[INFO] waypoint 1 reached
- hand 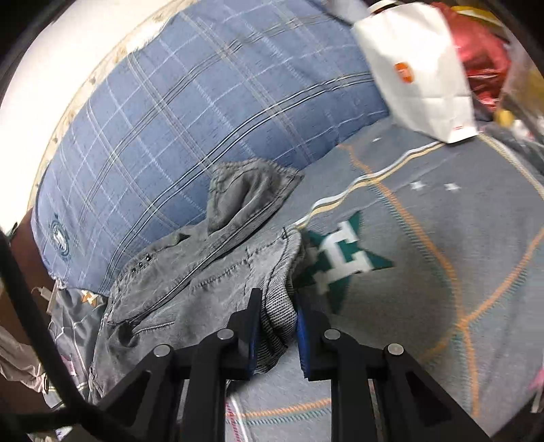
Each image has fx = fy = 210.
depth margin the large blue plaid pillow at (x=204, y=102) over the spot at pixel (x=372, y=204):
4.6 in
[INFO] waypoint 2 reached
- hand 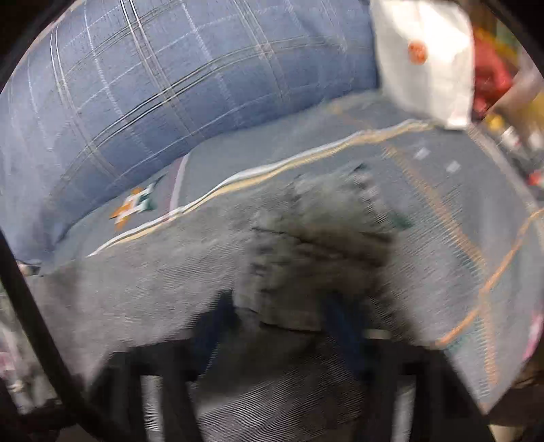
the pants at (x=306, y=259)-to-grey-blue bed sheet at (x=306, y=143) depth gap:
2.9 in
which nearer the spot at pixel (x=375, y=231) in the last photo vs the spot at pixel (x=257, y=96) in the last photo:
The spot at pixel (x=375, y=231) in the last photo
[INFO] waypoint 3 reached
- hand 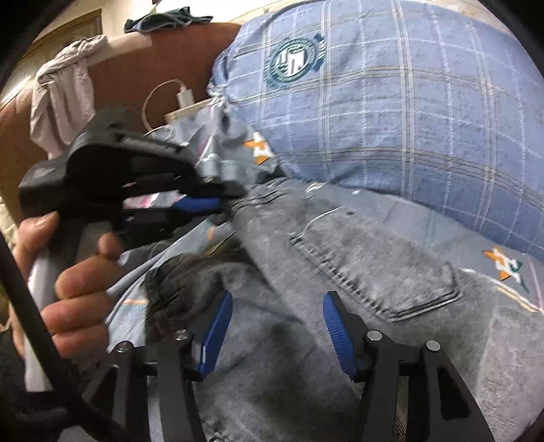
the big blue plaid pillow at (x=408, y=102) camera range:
9.3 in
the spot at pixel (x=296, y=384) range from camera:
4.6 in
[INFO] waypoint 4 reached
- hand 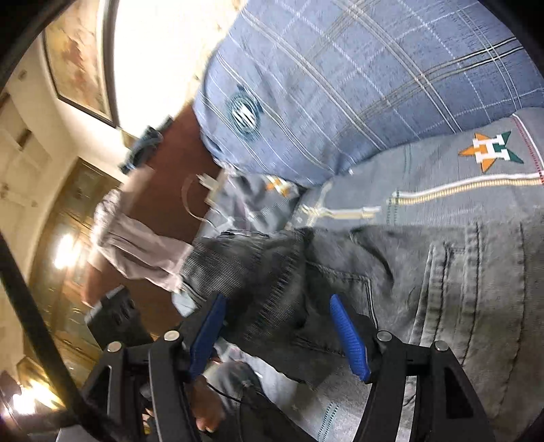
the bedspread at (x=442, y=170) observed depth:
7.6 in
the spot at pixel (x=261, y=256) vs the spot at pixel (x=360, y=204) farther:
The spot at pixel (x=360, y=204)
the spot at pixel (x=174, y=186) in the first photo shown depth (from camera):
15.7 in
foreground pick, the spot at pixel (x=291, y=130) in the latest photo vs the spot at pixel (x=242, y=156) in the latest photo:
The spot at pixel (x=291, y=130) in the latest photo
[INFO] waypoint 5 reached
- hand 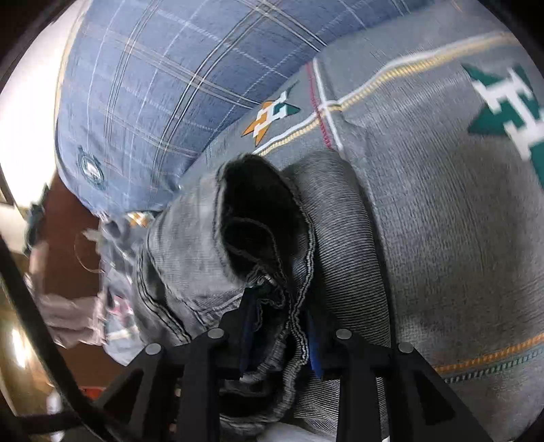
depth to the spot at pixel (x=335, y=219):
4.5 in
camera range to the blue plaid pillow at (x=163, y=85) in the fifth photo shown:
9.4 in
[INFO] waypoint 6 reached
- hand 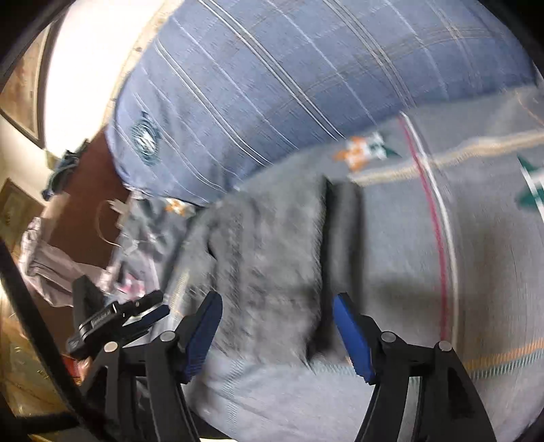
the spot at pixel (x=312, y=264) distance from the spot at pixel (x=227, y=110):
13.4 in
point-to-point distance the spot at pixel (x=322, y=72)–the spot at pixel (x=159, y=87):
14.2 in
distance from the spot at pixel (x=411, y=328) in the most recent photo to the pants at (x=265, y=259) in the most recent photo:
6.1 in
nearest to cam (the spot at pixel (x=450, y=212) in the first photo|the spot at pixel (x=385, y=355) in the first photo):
The spot at pixel (x=385, y=355) in the first photo
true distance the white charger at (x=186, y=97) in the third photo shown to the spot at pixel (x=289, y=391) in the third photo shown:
26.8 in
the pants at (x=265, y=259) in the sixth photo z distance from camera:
8.5 in
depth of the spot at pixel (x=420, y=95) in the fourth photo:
8.4 in
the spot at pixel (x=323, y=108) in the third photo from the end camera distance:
13.6 in
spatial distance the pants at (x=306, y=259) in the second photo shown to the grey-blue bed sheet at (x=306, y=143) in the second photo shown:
5.4 in
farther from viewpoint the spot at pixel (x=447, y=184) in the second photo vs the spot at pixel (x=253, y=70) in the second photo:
The spot at pixel (x=253, y=70) in the second photo
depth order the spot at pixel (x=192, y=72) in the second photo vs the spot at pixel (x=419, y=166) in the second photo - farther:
The spot at pixel (x=192, y=72) in the second photo
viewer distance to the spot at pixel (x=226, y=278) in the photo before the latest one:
4.1 in
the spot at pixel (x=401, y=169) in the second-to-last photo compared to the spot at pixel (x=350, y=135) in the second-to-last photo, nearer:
The spot at pixel (x=401, y=169) in the second-to-last photo
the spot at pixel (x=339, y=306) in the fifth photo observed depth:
4.1 in
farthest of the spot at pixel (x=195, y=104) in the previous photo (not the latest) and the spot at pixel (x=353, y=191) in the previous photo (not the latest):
The spot at pixel (x=195, y=104) in the previous photo (not the latest)
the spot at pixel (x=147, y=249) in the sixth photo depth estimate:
19.4 in
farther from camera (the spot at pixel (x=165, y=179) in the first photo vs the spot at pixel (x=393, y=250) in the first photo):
The spot at pixel (x=165, y=179) in the first photo
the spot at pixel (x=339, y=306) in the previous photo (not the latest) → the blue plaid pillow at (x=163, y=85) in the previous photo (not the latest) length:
14.9 in
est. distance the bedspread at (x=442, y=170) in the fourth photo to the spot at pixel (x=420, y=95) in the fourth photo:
5.5 in
